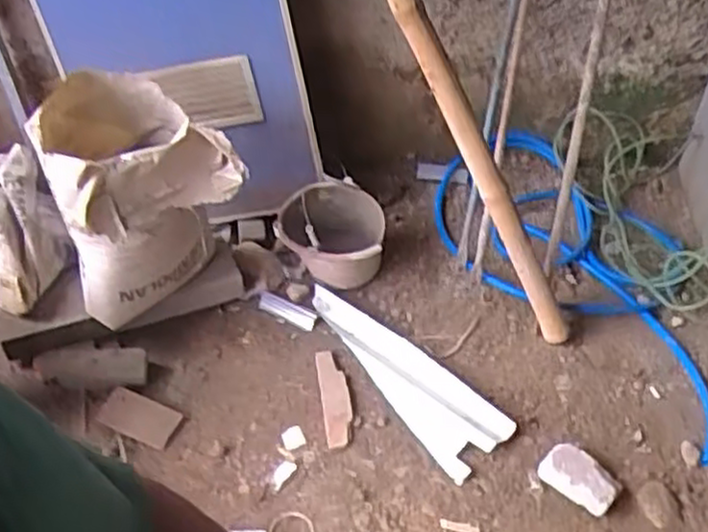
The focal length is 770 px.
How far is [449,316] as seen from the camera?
1854mm

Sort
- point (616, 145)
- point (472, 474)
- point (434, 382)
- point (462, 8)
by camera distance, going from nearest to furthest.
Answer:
1. point (472, 474)
2. point (434, 382)
3. point (462, 8)
4. point (616, 145)

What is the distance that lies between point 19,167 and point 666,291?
5.234ft

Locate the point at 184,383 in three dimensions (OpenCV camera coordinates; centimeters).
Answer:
(-39.4, 27.3, 178.7)

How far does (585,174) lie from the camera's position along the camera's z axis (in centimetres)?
215.5

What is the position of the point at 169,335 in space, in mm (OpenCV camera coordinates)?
(-446, 167, 1852)

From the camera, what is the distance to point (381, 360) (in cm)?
180.2

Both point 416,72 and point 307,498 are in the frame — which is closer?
point 307,498

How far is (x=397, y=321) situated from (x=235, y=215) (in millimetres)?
522

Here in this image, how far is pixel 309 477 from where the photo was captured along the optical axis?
5.236ft

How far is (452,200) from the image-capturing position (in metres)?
2.03

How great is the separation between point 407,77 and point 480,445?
97.4 cm

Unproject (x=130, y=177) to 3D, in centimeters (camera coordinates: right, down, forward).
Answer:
(-46.3, -18.3, 157.6)

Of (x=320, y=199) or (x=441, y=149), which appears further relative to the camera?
(x=441, y=149)

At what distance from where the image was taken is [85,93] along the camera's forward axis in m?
1.59

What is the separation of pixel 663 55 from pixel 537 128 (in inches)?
14.58

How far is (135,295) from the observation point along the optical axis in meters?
1.74

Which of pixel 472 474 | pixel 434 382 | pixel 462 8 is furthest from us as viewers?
pixel 462 8

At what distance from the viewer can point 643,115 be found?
82.68 inches

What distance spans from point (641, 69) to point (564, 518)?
3.991 feet

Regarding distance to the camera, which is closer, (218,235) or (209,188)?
(209,188)

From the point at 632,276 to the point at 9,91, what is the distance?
1.62 meters

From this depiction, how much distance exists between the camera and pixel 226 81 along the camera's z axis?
190.8 centimetres
